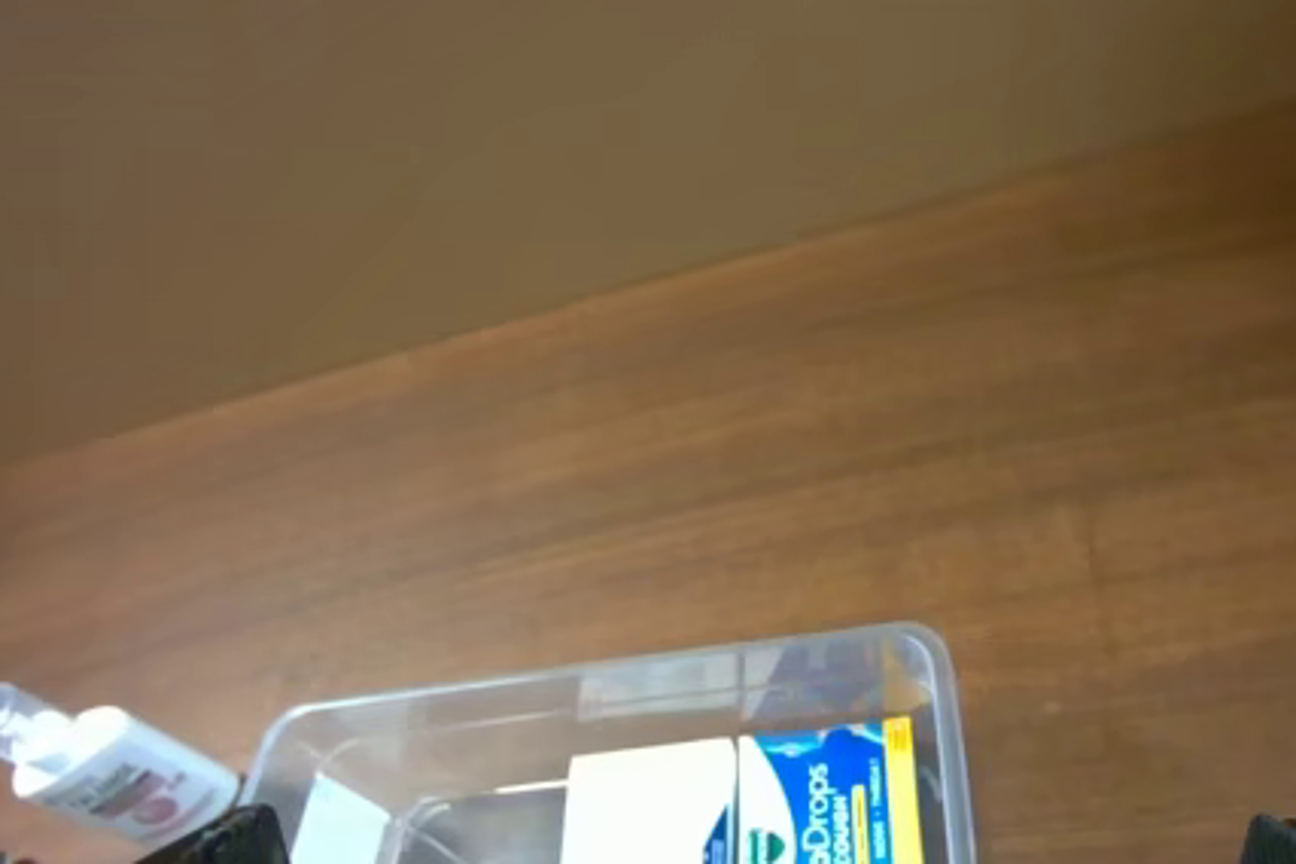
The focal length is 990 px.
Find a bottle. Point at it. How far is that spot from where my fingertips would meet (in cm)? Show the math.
Where the fingertips would meet: at (786, 857), depth: about 9.5 cm
Bottle: at (104, 771), depth: about 49.0 cm
Forward = object depth - fingertip depth = 49.0 - 9.5 = 39.5 cm
Right of the fingertips: about -34.2 cm
Down from the fingertips: about 10.3 cm
Distance = sqrt(forward^2 + right^2 + down^2) = sqrt(39.5^2 + (-34.2)^2 + 10.3^2) = 53.3 cm
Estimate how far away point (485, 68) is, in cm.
61.6
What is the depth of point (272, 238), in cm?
69.7
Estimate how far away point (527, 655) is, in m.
0.566
